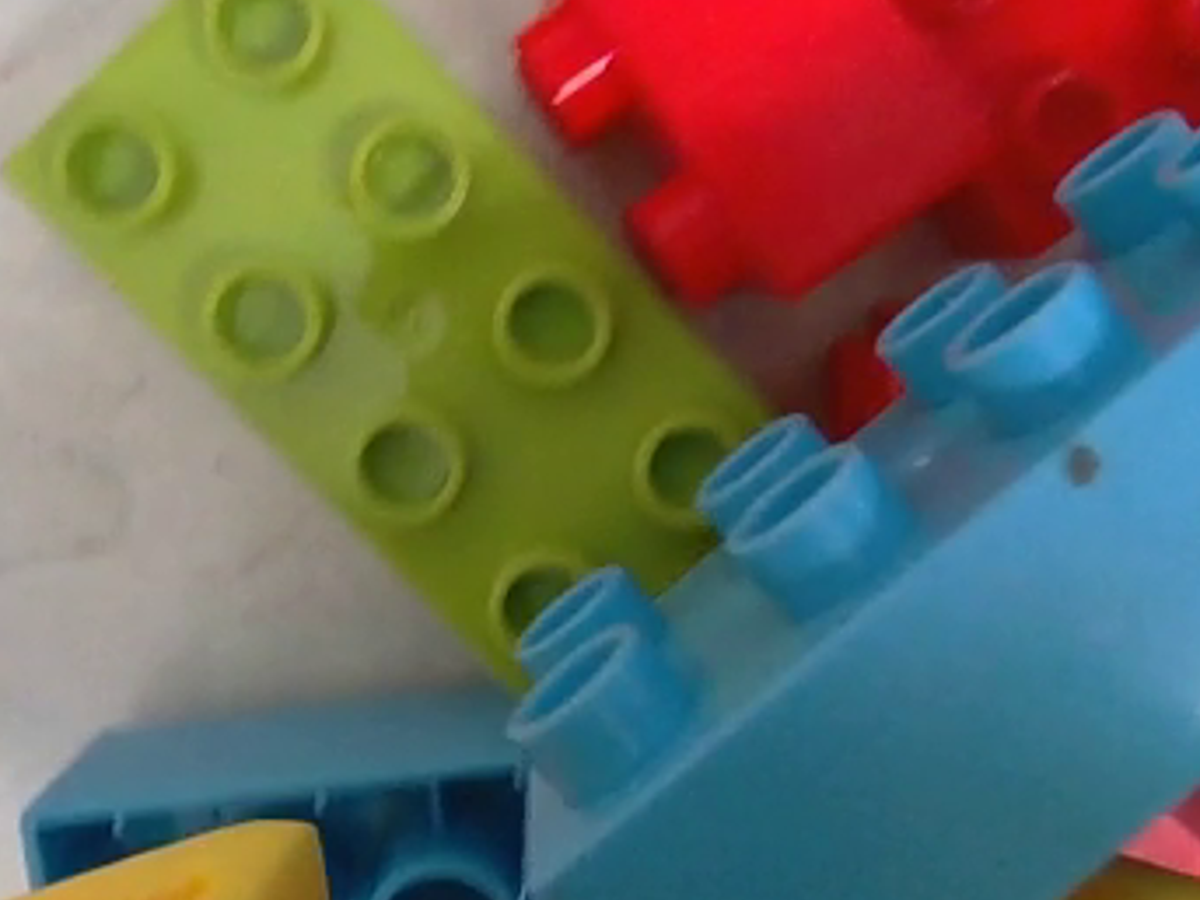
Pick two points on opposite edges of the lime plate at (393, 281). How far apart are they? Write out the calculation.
Actual size: about 3.1 cm
Opposite edges: (269, 441), (540, 172)
Size in pixels = sqrt((540 - 269)^2 + (441 - 172)^2) = 382 px
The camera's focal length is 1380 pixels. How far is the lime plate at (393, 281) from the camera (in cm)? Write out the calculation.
Distance = focal length * actual size / size in pixels = 1380 * 3.1 / 382 = 11.2 cm
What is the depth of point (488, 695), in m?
0.130
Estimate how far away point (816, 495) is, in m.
0.074
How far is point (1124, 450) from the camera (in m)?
0.069
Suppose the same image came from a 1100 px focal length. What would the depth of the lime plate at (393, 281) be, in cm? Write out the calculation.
Distance = focal length * actual size / size in pixels = 1100 * 3.1 / 382 = 8.9 cm
